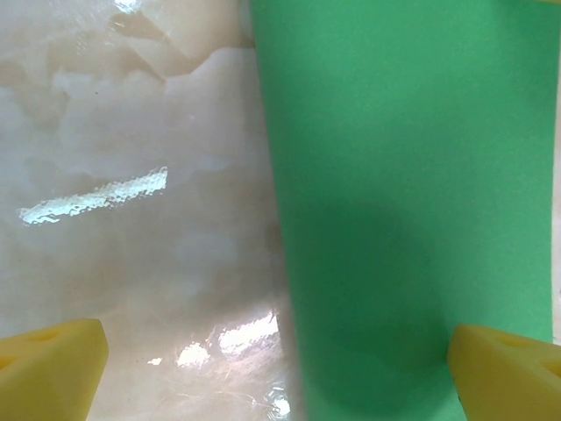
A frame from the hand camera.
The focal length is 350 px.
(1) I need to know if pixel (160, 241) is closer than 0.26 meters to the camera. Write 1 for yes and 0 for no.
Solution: 1
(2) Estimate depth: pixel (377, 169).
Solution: 8.8 centimeters
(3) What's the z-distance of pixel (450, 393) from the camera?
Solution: 10.1 centimeters
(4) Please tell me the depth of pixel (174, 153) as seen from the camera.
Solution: 10.4 centimeters
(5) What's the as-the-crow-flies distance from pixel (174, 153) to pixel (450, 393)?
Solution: 10.9 centimeters
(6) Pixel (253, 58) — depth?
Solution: 10.3 centimeters
